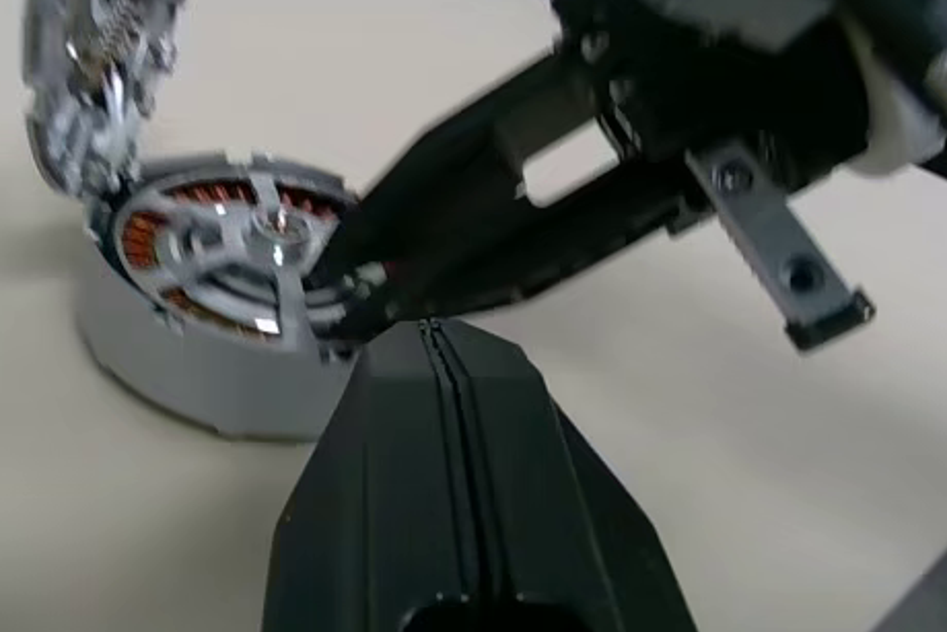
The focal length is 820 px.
the round silver motor housing located at [200, 309] - width - 6.2 cm
depth reading for the round silver motor housing located at [200, 309] - 17.6 cm
